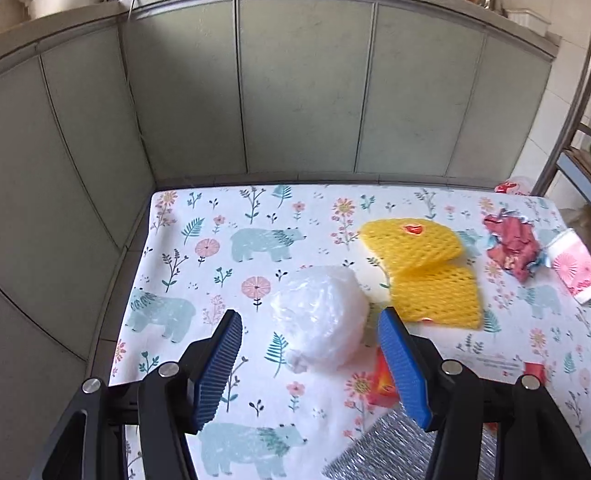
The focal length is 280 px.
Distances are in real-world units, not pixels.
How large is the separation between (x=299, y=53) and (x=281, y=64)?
0.07m

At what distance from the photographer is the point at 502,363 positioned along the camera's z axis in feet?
0.47

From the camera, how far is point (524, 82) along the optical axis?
686 millimetres

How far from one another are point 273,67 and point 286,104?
5.33 inches

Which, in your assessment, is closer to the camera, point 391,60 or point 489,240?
point 489,240

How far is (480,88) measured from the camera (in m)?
0.74

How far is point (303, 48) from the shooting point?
696mm

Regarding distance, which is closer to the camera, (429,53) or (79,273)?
(79,273)

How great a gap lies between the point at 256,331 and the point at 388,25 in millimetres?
875

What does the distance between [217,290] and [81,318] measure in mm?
621

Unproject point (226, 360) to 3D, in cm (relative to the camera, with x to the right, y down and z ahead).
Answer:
(-2.6, 4.5, 9.6)

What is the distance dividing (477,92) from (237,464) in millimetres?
1142

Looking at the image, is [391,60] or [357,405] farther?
[391,60]

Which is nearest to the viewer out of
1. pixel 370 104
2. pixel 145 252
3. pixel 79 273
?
pixel 145 252

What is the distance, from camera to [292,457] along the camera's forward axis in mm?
133

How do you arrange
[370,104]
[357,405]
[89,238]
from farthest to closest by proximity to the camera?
1. [370,104]
2. [89,238]
3. [357,405]

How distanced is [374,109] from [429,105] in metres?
0.20

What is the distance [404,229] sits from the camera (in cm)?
21.6

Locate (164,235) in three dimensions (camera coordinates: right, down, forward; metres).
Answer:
(-0.123, -0.004, 0.246)

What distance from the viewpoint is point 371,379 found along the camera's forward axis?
16.7cm

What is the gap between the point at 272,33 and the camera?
2.152 ft

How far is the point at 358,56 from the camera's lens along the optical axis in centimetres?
71.0

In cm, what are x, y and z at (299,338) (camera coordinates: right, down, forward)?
(0.2, 5.5, 15.2)
